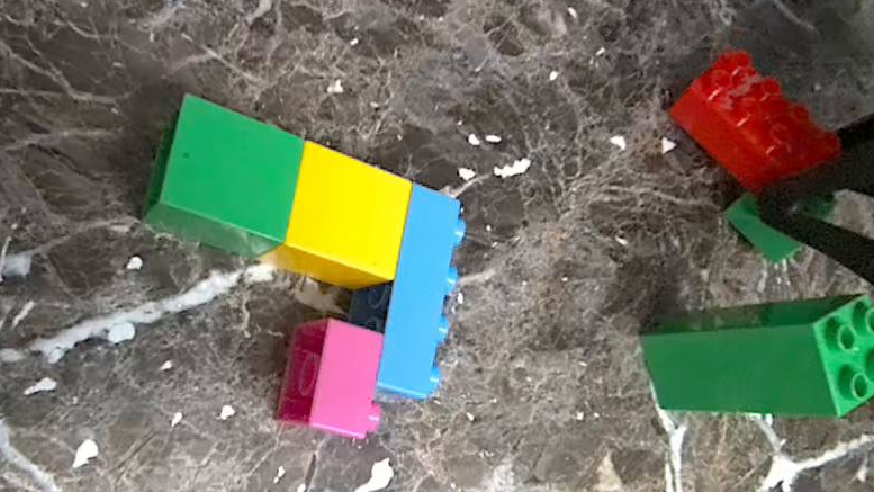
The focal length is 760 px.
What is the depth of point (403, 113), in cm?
28.4
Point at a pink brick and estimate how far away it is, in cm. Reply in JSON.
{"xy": [338, 376], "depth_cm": 23.1}
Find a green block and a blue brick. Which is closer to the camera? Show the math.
Green block: pixel (765, 354), depth: about 27.0 cm
Blue brick: pixel (422, 292), depth: about 24.4 cm
Depths: 24.4 < 27.0
Closer to the camera: blue brick
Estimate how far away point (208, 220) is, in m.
0.22
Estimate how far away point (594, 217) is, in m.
0.32
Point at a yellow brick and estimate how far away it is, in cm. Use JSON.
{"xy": [349, 213], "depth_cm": 23.6}
